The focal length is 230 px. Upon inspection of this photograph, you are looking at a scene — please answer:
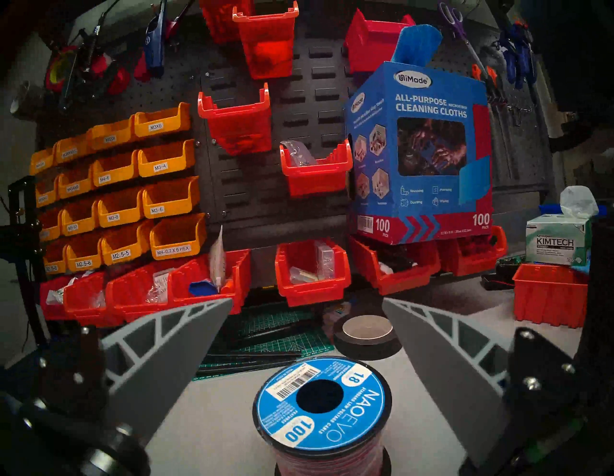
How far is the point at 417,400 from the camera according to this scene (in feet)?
0.753

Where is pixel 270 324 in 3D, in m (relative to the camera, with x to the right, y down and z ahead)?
(-0.072, 0.174, 0.470)

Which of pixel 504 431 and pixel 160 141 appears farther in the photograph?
pixel 160 141

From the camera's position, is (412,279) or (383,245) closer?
(412,279)

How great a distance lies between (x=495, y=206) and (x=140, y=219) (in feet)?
2.655

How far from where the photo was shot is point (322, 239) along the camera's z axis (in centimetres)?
46.1

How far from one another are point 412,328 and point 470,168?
321mm

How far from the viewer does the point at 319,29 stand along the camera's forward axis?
0.460m

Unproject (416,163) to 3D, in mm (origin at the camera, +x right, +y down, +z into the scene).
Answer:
(143, -98, 290)

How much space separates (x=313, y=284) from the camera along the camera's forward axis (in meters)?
0.328

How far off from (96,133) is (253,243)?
1.273 feet

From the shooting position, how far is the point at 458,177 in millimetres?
304

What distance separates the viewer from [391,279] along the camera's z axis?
0.334m

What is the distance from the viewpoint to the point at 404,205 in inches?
11.70

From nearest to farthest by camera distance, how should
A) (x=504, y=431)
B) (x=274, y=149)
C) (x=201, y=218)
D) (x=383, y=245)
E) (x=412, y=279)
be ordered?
(x=504, y=431) → (x=412, y=279) → (x=383, y=245) → (x=201, y=218) → (x=274, y=149)

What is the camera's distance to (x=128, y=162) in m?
0.419

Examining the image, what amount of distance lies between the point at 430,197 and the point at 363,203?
104 millimetres

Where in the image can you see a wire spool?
[324, 408]
